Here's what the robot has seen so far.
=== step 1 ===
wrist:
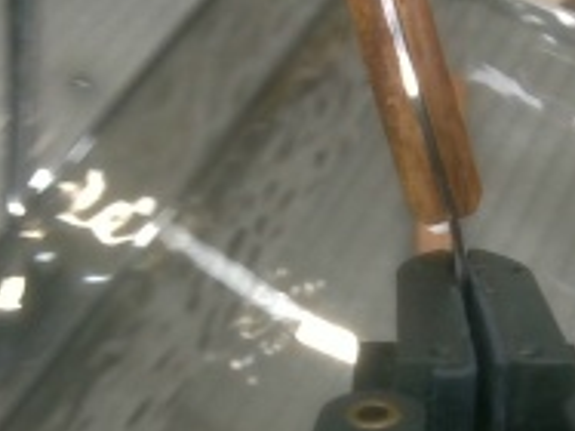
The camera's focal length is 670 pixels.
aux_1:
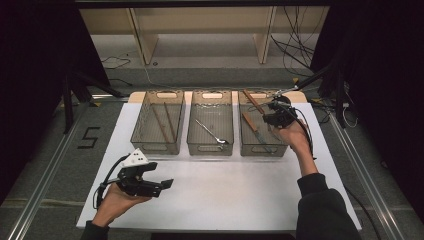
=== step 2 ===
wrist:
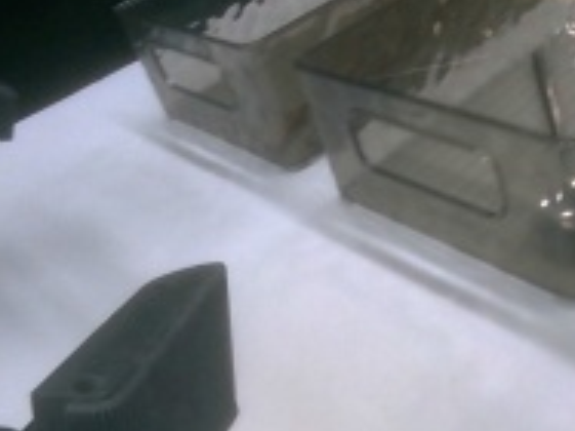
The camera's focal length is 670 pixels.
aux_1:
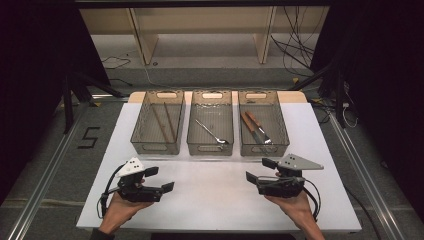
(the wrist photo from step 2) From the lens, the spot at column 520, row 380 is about 0.229 m away.
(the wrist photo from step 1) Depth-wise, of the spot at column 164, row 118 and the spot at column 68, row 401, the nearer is the spot at column 68, row 401.
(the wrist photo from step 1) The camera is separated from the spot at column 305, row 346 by 0.220 m.
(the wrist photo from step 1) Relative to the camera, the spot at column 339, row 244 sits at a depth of 0.235 m.
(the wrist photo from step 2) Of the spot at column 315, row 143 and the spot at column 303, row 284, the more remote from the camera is the spot at column 315, row 143.
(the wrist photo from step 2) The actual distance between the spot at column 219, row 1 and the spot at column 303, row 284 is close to 0.262 m.
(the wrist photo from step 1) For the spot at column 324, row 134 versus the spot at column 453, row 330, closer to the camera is the spot at column 453, row 330.
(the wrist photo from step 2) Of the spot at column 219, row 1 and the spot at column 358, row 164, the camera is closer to the spot at column 358, row 164.
